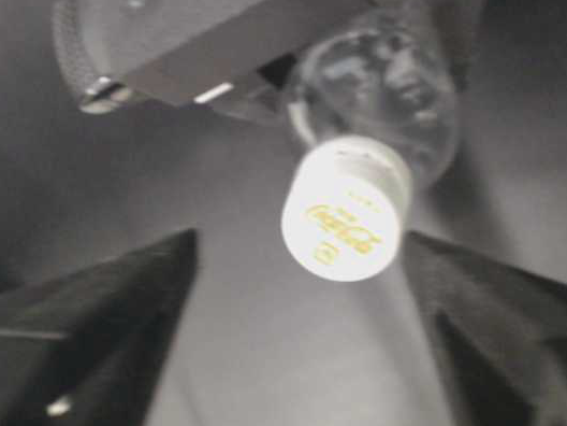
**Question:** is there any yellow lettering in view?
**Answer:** Yes, there's yellow lettering in the photo.

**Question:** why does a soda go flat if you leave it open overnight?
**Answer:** The dissolved carbon dioxide escapes into the air, so the fizz goes away.

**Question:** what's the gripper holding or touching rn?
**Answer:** nothing, as far as I can see

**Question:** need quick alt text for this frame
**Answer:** A clear bottle with a white Coca-Cola cap points toward the camera between two dark gripper fingers.

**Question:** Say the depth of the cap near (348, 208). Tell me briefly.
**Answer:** 6.6 in, roughly.

